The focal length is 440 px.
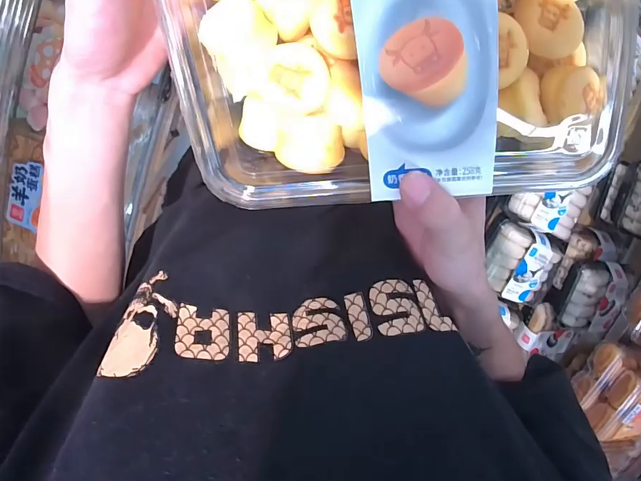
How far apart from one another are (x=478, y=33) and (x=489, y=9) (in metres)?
0.01

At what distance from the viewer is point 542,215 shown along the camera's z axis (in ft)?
2.57

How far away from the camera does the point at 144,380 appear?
185mm

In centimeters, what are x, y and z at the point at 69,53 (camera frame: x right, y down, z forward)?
(-11.3, -8.5, 16.4)

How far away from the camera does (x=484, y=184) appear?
0.660 ft

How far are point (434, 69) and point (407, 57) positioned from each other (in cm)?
1.3

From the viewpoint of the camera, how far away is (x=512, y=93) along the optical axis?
0.595 ft

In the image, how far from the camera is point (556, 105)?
0.18m

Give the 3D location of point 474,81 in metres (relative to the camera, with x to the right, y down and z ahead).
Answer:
(0.066, -0.066, 0.171)

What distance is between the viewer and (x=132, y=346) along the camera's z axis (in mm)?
195

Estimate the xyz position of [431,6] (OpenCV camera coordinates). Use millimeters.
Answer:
(46, -91, 153)

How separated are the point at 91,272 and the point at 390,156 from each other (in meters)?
0.21

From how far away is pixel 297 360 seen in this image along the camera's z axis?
0.22 meters

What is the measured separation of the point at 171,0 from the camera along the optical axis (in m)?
0.16

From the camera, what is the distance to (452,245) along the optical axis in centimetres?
21.4
